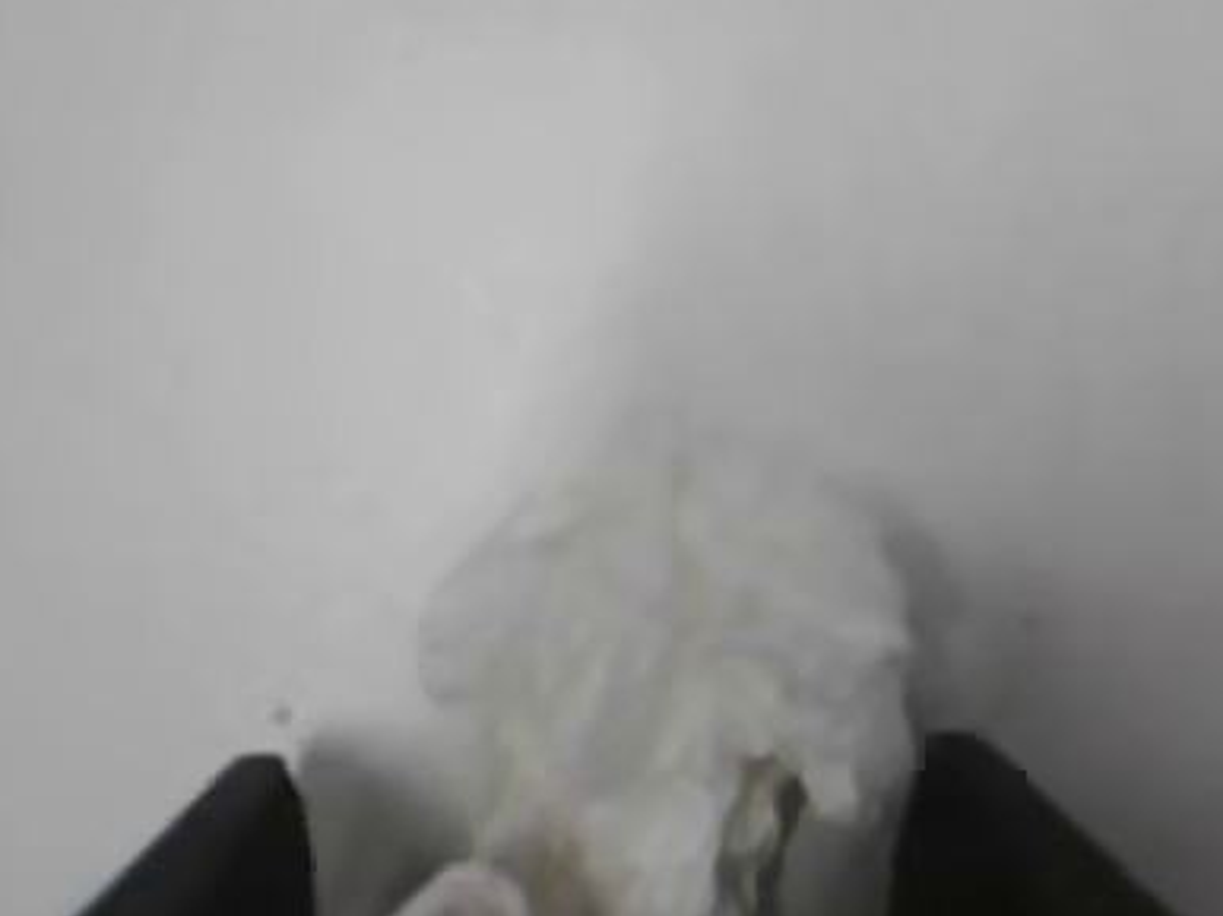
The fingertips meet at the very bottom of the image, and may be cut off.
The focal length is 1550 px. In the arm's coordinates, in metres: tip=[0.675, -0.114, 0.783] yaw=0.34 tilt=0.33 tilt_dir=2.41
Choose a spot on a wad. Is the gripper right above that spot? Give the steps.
Wad: at (666, 654)
Going straight down, the gripper lands at: (612, 887)
Error right in the picture: about 0.005 m
Error up in the picture: about 0.020 m
Picture right, in the arm's axes = (cos(yaw), sin(yaw)) = (cos(0.34), sin(0.34)) = (0.943, 0.333)
Picture up, in the arm's axes = (-sin(yaw), cos(yaw)) = (-0.333, 0.943)
Move = error right * picture right + error up * picture up = 0.005 * (0.943, 0.333) + 0.020 * (-0.333, 0.943) = (-0.002, 0.021) m
New position = tip + move = (0.675, -0.114) + (-0.002, 0.021) = (0.673, -0.093) m
Distance to move = sqrt((-0.002)^2 + 0.021^2) = 0.021 m
Lined up (within 0.02 m)? 0.021 >= 0.02, so no
